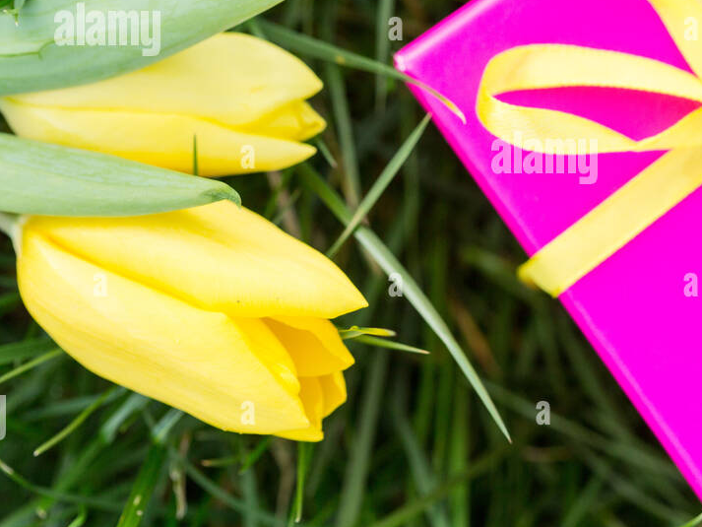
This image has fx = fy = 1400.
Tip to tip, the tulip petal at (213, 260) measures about 58 mm.
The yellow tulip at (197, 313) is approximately 36 mm in width.
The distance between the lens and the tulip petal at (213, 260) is 241 mm.
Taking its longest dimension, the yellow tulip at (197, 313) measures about 61 mm.
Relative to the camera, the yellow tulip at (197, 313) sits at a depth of 234 mm.
